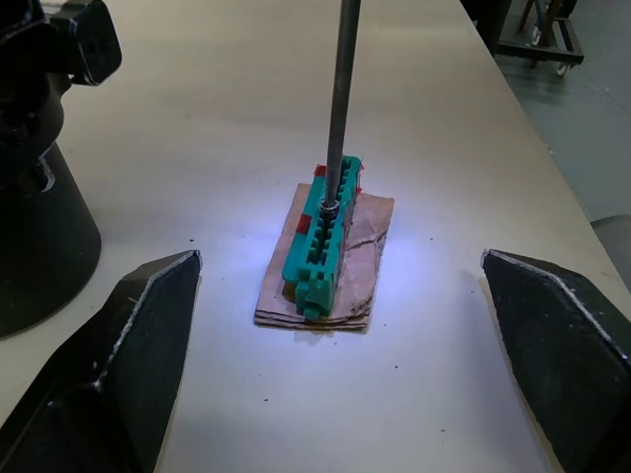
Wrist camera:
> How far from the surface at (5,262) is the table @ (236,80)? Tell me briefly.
~12.2 cm
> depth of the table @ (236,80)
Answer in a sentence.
Its depth is about 17.9 cm.
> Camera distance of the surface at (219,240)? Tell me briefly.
11.6 cm.
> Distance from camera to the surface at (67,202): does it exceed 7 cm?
Yes
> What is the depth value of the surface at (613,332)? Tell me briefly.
Approximately 6.3 cm.
